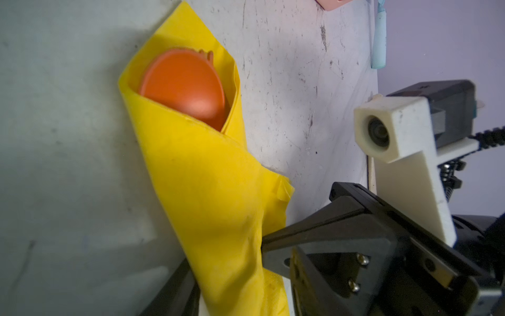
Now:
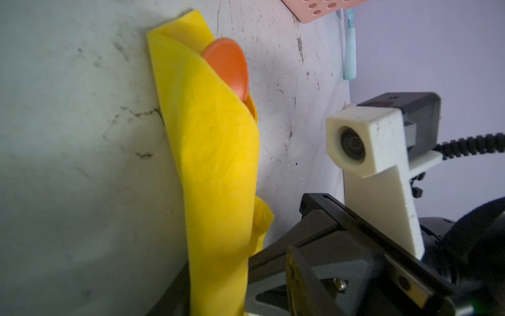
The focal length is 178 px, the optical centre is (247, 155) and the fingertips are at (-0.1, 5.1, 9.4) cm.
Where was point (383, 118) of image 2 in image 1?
[407, 106]
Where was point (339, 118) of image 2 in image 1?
[365, 108]
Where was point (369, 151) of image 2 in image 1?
[392, 137]
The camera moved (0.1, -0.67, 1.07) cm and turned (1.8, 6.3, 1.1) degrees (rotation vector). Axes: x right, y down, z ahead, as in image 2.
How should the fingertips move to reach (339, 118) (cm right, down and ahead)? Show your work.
In image 1: (365, 108)
Lens distortion: small
Corrected for the turn = (365, 108) rotated by (-1.8, -6.3, -1.1) degrees = (337, 115)
Disparity in y = 115 − 118 = -3 px, too small to triangulate
Depth ≈ 10.1 cm
Right of the camera = (x − centre x) × depth / focal length = (339 − 247) × 10.1 / 178 = 5.2 cm
Down from the camera = (y − centre y) × depth / focal length = (118 − 155) × 10.1 / 178 = -2.1 cm
Offset = (right, down, depth) − fingertips = (5.2, -2.1, 10.1) − (-0.1, 5.1, 9.4) = (5.3, -7.2, 0.7) cm
Between the fingers? no
